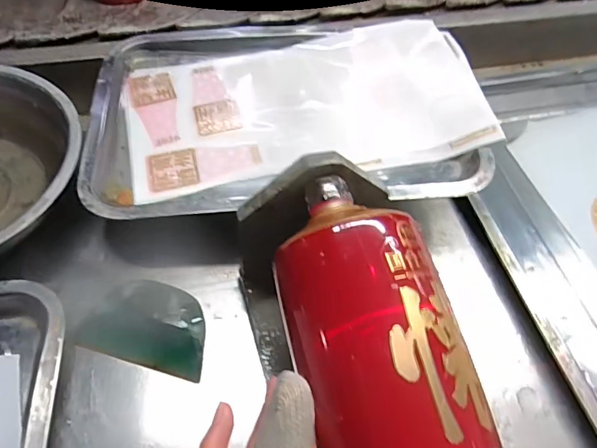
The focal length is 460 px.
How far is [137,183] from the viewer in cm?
35.1

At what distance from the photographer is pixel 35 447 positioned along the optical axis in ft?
0.87

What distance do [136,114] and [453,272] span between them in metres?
0.30

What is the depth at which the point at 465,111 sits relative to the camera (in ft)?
1.25

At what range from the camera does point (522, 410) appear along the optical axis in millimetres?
316

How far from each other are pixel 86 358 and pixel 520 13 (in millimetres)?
579

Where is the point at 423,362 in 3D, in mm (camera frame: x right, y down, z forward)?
(53, 58, 192)

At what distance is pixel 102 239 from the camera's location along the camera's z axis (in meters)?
0.37

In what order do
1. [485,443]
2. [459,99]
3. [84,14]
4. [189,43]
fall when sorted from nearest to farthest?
[485,443], [459,99], [189,43], [84,14]

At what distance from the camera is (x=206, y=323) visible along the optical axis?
33.7 cm

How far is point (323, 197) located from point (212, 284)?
140 millimetres

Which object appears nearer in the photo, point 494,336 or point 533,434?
point 533,434

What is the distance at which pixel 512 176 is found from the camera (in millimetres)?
433

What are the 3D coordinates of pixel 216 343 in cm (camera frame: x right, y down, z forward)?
(-5.9, 8.6, 33.0)

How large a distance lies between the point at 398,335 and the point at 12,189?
358mm

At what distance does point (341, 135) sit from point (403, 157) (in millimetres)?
56

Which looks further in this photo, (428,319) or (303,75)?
(303,75)

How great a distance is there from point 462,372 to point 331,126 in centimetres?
24.6

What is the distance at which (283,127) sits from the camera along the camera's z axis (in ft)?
1.25

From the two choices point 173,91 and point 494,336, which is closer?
point 494,336

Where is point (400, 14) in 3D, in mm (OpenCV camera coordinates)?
(118, -242, 528)

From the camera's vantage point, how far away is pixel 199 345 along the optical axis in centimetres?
32.2

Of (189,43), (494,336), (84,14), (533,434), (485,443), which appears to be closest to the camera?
(485,443)
